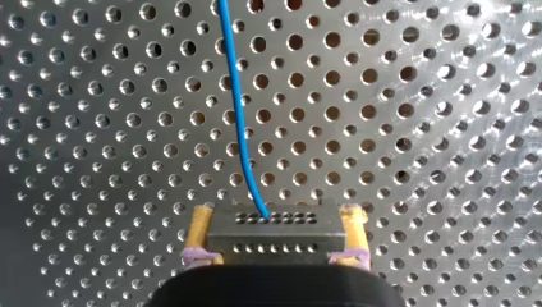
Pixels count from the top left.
- Check which of the spot at pixel (164, 31) and the spot at pixel (12, 283) is farther from the camera.
- The spot at pixel (12, 283)
